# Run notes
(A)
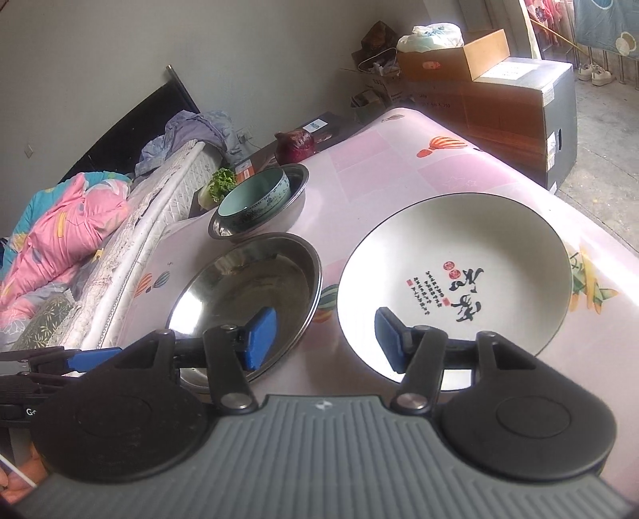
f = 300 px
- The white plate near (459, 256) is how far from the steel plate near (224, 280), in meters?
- around 0.267m
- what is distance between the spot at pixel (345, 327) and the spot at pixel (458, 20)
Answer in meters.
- around 1.571m
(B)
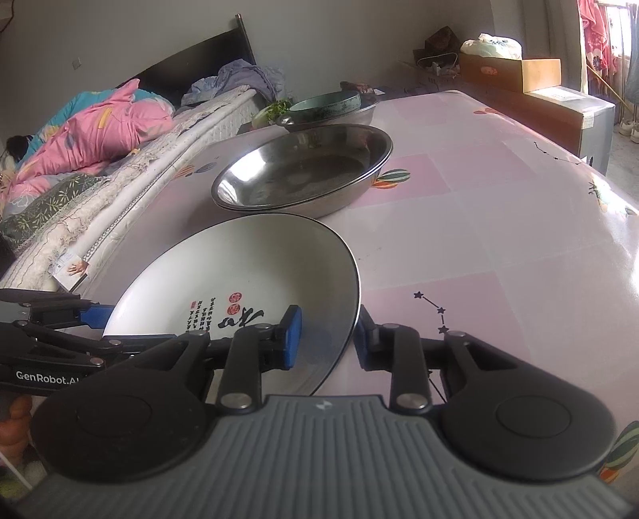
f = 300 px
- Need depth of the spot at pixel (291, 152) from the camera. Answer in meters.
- around 0.372m
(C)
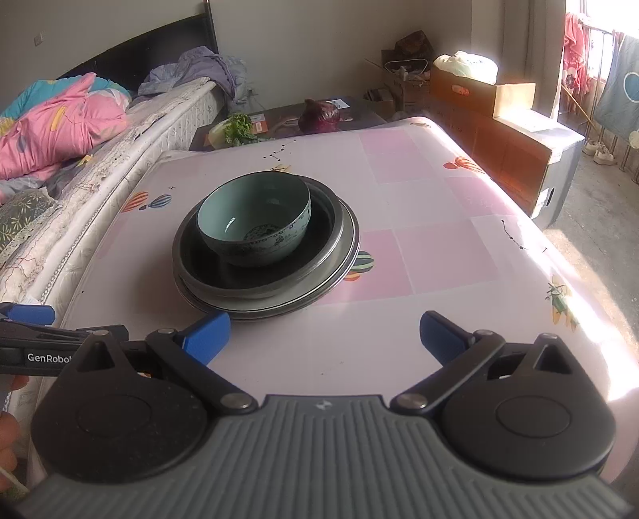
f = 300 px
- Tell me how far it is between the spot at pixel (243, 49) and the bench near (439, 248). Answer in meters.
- around 1.838m
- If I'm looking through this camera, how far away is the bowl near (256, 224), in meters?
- around 0.328m
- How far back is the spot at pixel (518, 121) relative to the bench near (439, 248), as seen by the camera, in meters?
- around 0.498m
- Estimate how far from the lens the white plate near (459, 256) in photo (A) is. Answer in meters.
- around 0.250m
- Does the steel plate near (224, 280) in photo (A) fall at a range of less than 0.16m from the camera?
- no
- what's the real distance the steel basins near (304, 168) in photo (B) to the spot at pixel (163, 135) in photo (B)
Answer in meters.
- around 0.604m
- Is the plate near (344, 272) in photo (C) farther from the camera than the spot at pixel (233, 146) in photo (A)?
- no
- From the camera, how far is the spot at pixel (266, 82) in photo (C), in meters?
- around 1.694m
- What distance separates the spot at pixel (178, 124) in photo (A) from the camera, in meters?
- around 1.500m
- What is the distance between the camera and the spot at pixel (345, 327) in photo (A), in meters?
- around 0.212m
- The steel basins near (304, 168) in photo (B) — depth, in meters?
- around 0.356m
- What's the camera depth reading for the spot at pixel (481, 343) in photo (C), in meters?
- around 0.079m
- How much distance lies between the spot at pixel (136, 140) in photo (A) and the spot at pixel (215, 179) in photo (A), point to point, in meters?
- around 1.464m
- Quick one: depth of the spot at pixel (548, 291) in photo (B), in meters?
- around 0.147m
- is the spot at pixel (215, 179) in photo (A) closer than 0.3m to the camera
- no
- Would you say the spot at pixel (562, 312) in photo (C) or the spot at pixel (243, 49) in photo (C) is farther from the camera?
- the spot at pixel (243, 49) in photo (C)
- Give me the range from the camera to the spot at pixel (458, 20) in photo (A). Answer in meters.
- around 1.048m
